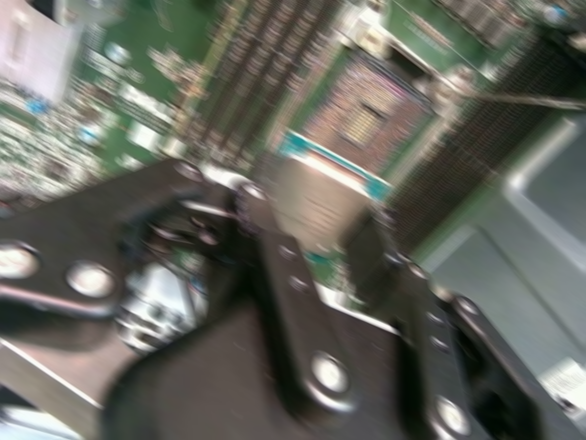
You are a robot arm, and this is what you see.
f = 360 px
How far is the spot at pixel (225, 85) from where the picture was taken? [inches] 7.1
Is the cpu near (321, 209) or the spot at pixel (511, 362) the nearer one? spot at pixel (511, 362)
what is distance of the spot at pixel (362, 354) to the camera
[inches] 3.2
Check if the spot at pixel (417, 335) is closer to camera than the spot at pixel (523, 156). Yes
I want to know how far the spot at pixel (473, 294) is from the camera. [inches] 7.7
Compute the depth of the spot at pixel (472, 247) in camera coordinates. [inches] 8.3
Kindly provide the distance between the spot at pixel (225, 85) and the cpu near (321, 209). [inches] 3.3
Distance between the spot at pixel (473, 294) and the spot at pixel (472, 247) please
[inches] 1.2
